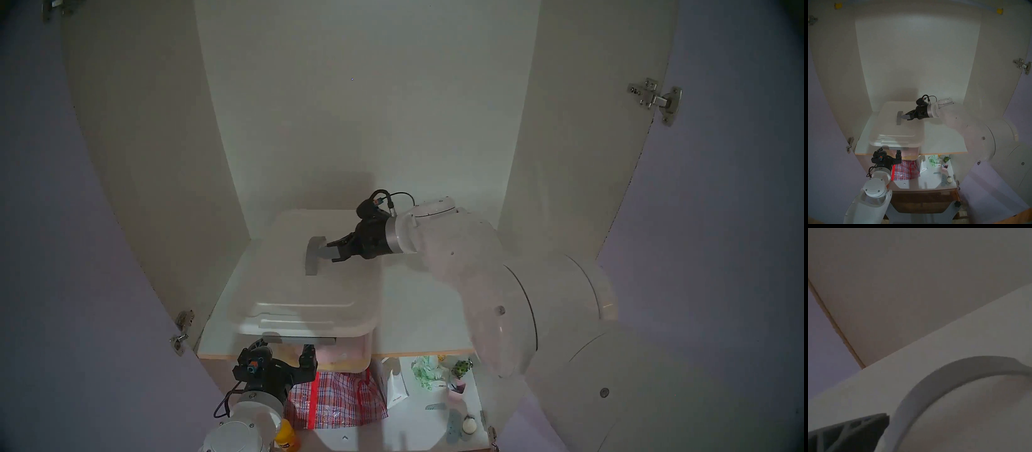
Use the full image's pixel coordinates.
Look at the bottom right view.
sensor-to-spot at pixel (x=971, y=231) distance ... 0.450 m
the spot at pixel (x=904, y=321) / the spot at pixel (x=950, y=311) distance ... 0.107 m
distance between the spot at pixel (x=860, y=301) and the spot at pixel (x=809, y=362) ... 0.169 m
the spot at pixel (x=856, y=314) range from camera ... 0.460 m
